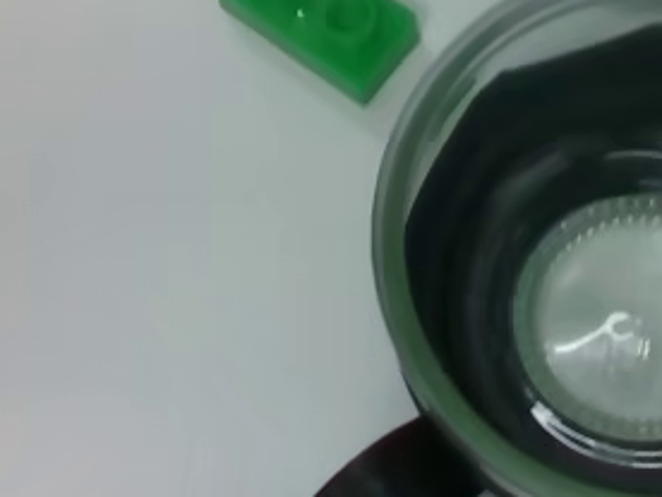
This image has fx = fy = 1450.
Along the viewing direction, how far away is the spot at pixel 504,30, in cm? Its depth is about 20.3 centimetres.
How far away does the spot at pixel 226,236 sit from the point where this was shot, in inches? About 9.6 inches from the camera.
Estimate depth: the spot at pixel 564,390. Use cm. 21.7 centimetres or so.
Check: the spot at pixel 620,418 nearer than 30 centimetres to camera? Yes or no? yes
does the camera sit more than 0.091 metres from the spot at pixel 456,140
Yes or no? yes
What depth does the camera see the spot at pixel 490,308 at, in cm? Roughly 21.7 centimetres from the viewpoint.
